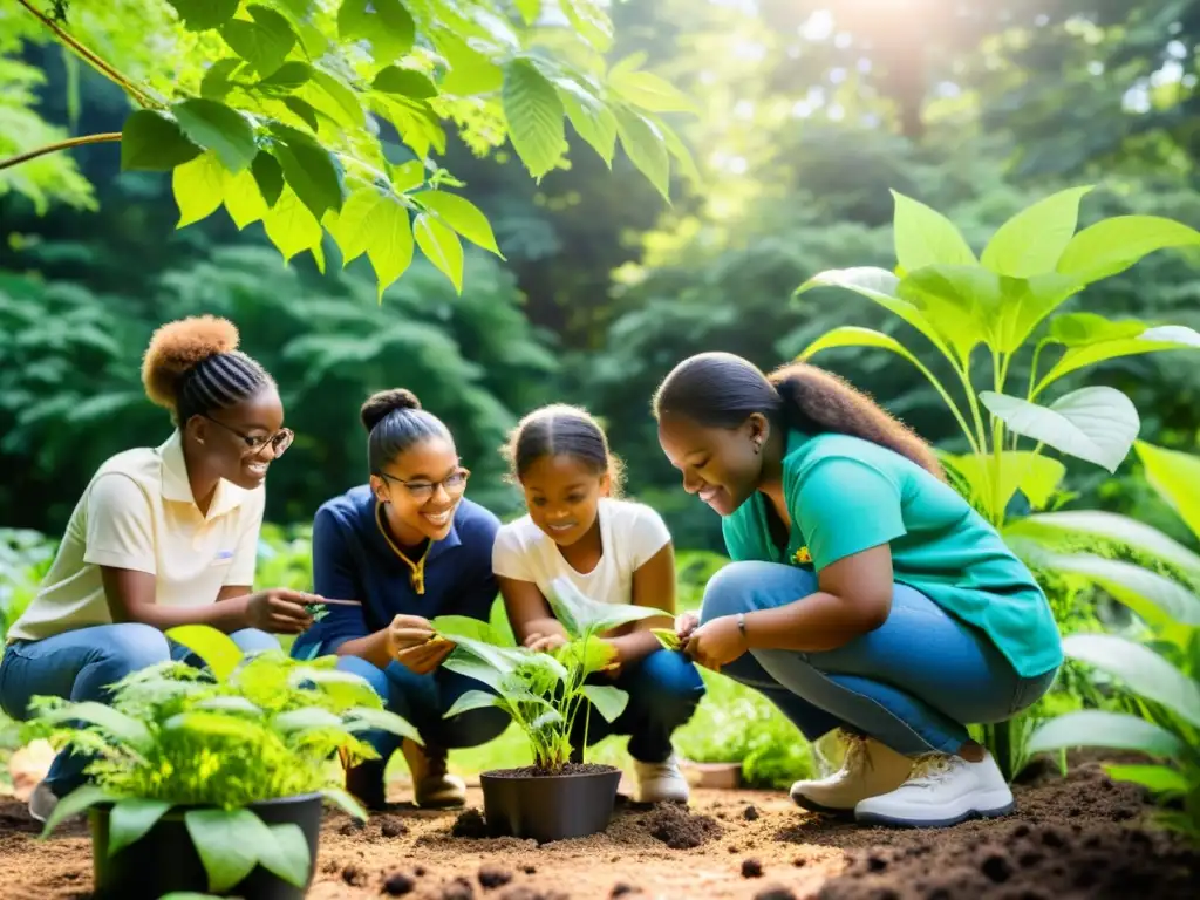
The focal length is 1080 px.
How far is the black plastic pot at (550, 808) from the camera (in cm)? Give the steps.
Edges: (483, 807), (615, 800)
Physical size: about 24.8 cm
Apparent size = sqrt((615 - 483)^2 + (807 - 800)^2) = 132 px
Depth = focal length * physical size / apparent size = 1080 * 24.8 / 132 = 202.9 cm
